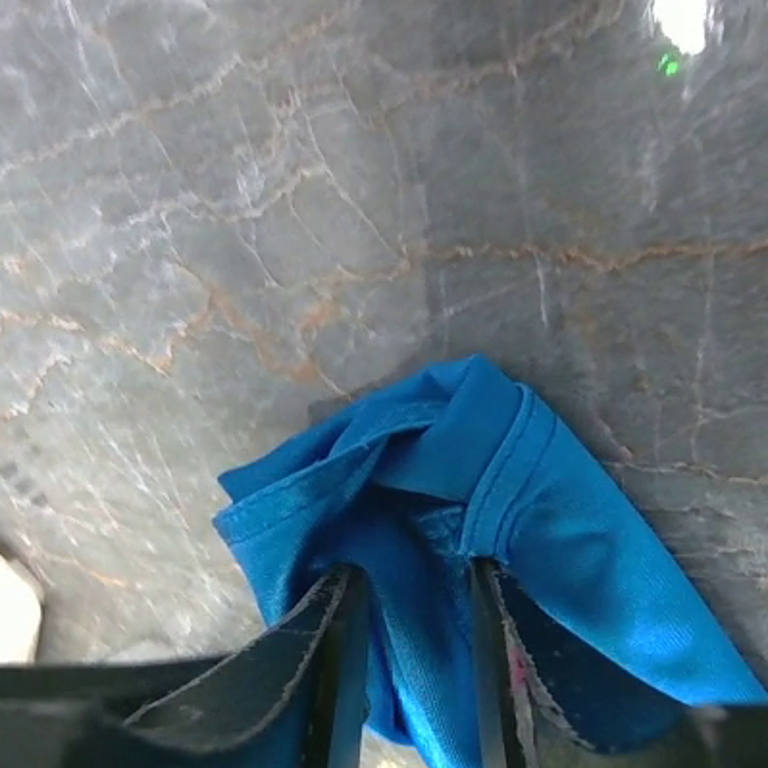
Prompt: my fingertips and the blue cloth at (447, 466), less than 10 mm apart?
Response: no

